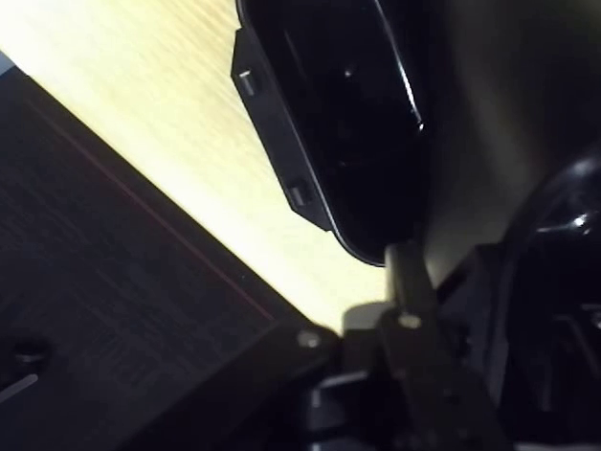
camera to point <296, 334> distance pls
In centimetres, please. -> 12.0 cm
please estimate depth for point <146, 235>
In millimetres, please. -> 1296 mm
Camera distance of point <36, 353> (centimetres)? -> 133.6 cm
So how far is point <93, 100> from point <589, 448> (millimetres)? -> 474 mm
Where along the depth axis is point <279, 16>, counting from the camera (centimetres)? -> 50.1 cm
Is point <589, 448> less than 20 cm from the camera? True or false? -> true
